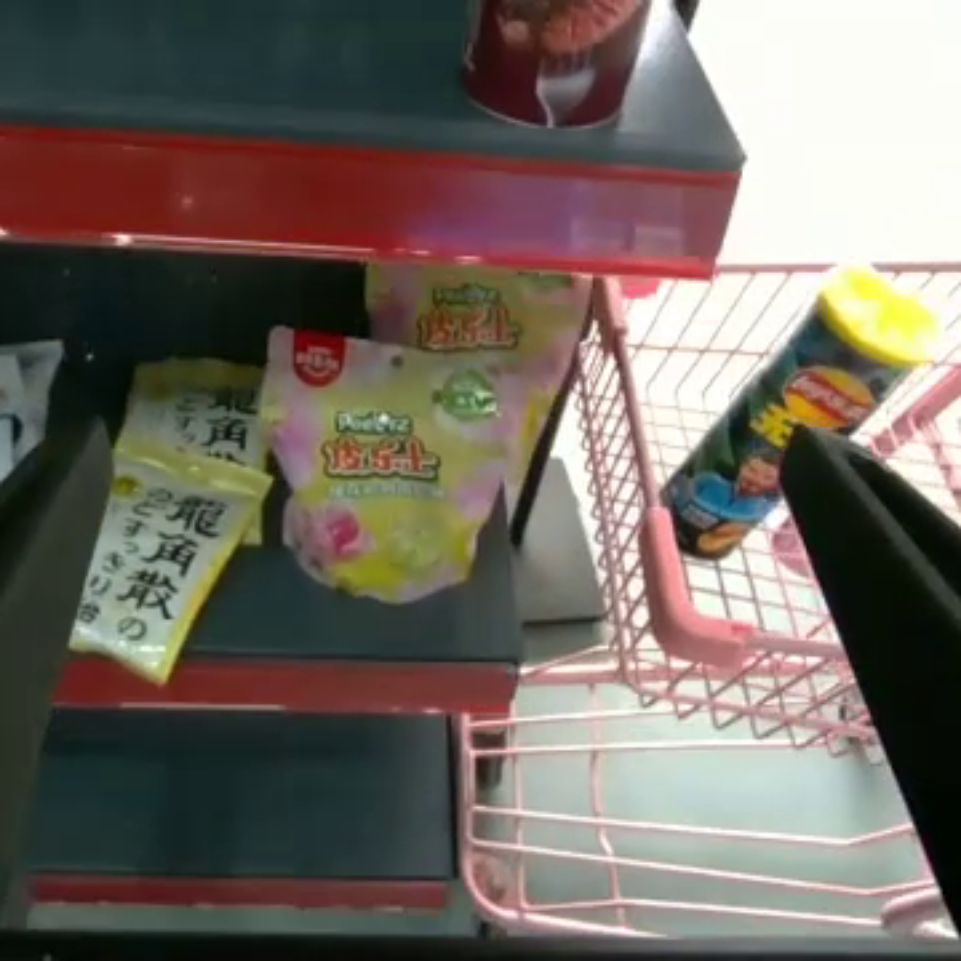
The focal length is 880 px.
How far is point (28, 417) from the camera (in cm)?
72.5
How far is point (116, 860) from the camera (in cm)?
92.2
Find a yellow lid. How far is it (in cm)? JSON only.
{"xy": [879, 318], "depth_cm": 46.0}
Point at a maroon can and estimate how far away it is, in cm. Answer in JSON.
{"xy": [553, 49], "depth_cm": 30.0}
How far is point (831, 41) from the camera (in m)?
2.60
